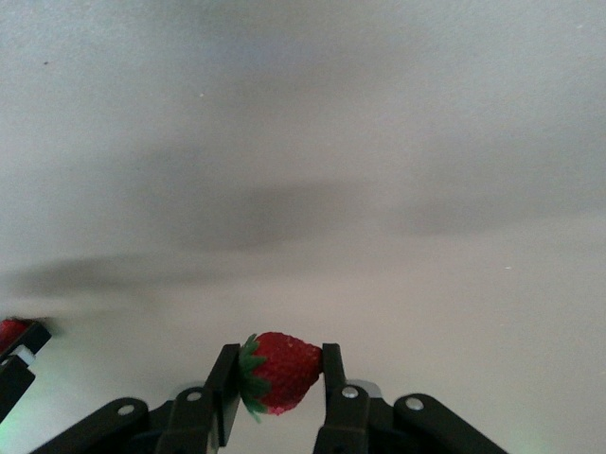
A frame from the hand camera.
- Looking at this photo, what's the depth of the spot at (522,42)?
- About 173 millimeters from the camera.
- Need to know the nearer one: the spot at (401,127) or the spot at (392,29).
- The spot at (392,29) sits closer.
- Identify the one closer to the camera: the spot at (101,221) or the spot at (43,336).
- It's the spot at (101,221).
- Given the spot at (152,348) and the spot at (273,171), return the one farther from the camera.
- Looks like the spot at (152,348).
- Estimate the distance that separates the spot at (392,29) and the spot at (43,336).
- approx 428 millimeters
